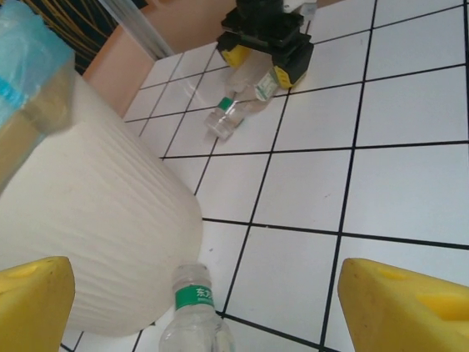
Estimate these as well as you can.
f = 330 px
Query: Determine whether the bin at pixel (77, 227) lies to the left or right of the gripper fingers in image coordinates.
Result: left
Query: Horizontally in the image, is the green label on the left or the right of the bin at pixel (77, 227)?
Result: right
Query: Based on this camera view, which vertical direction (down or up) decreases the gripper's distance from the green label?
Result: down
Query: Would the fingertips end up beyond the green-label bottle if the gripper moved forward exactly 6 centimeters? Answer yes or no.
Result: no
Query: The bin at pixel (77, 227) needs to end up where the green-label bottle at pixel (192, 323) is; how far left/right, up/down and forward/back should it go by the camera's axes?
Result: right: 9.3 centimeters / down: 9.4 centimeters / forward: 2.9 centimeters
